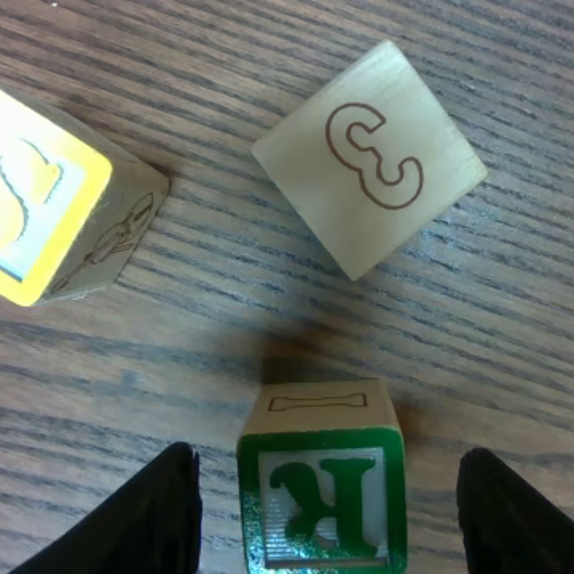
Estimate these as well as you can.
> If I poke the right side of the picture cube @ (319, 452), as seen in the image, does it move closer to the yellow cube @ (24, 198)?
yes
> If the picture were rotated 90 degrees to the left, would the picture cube @ (319, 452) sit below or above the yellow cube @ (24, 198)?
above
